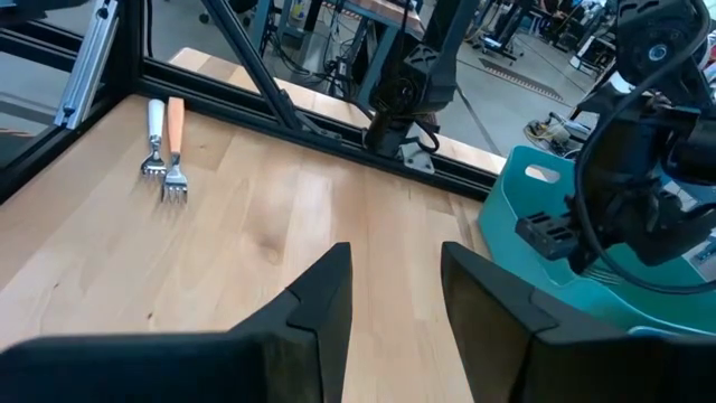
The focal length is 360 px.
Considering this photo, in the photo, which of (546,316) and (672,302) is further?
(672,302)

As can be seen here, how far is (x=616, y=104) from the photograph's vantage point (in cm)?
31.9

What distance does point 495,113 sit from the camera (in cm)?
334.8

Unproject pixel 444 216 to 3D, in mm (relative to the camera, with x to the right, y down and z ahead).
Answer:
(125, 23, 517)

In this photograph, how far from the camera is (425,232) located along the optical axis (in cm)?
47.3

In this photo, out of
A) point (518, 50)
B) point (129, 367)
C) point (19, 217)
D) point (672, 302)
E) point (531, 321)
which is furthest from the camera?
point (518, 50)

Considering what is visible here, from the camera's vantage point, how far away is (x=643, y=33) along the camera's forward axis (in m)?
0.294

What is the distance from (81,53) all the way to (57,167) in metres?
0.132

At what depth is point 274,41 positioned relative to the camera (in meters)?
2.518

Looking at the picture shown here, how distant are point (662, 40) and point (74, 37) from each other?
627 mm

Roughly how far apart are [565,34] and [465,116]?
3.126 m

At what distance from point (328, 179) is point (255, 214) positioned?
0.124 meters

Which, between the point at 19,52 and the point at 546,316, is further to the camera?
the point at 19,52

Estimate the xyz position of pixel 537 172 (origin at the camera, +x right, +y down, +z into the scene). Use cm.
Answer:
(26.8, -4.1, 53.6)

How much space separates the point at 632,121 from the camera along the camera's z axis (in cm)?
31.3

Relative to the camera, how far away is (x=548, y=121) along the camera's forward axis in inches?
144.47

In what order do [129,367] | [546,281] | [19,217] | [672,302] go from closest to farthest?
1. [129,367]
2. [19,217]
3. [546,281]
4. [672,302]

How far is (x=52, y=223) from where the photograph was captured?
0.297m

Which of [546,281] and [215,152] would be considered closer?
[546,281]

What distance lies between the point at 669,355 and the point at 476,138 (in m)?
3.002

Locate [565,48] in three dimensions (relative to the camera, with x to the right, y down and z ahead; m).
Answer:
(2.916, -2.114, 5.039)

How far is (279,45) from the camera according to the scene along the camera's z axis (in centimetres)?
252.1

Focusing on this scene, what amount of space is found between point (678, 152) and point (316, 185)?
35.8 centimetres
